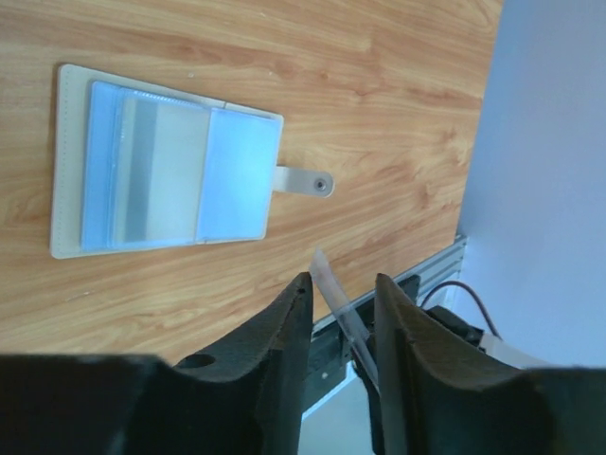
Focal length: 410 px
estimated depth of pixel (416,61): 469 millimetres.
nearer to lens (pixel (147,245) / pixel (235,336)): Pixel (235,336).
pixel (530,305) depth from viewpoint: 726 millimetres.
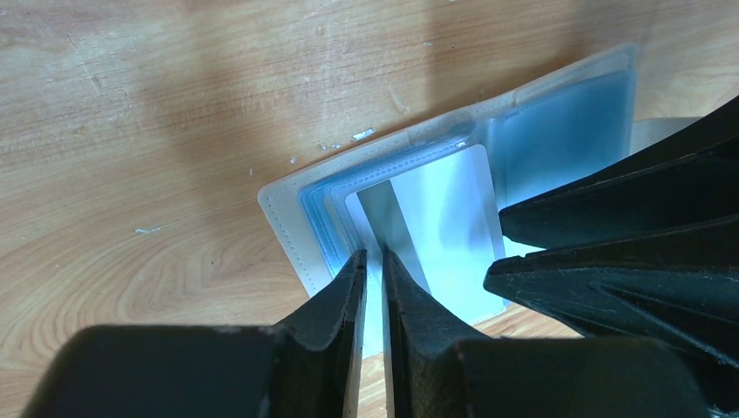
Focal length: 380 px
estimated depth of pixel (694,205): 118 millimetres.
nearer to lens (pixel (197,88) / pixel (333,214)): Pixel (197,88).
pixel (205,205) depth from viewpoint: 126 millimetres.
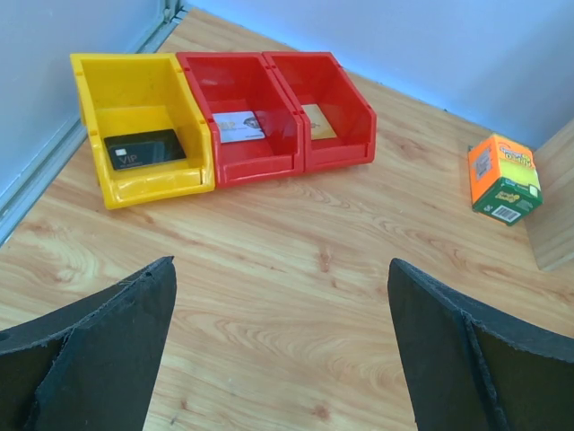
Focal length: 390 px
estimated depth of pixel (232,334): 391 millimetres.
nearer to lens (pixel (440,91) / pixel (541,277)): Pixel (541,277).
pixel (369,289) depth from viewpoint: 470 millimetres.
